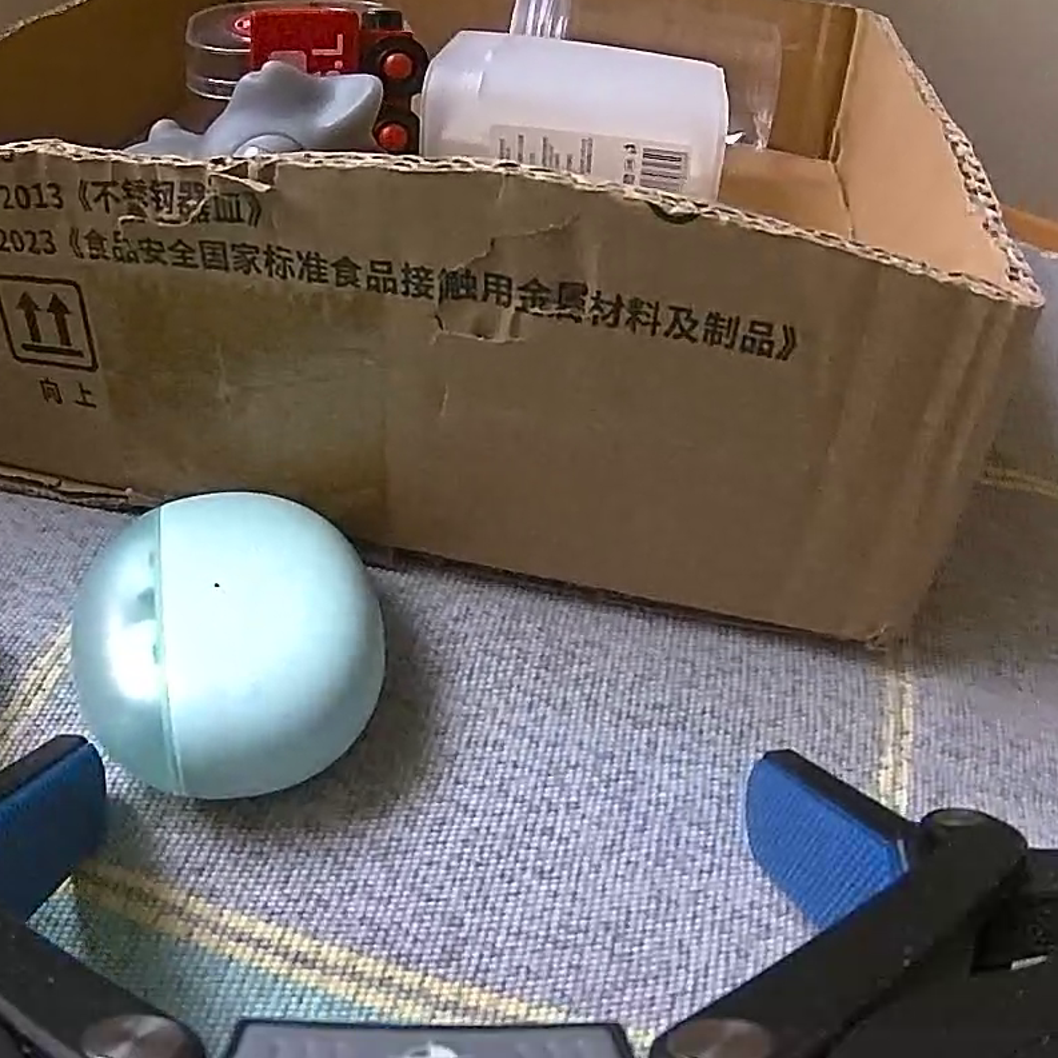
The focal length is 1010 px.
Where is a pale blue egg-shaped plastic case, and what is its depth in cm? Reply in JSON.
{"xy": [230, 654], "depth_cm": 13.4}
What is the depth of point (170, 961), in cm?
13.1
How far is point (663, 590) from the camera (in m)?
0.178
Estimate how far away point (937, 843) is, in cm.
8.7
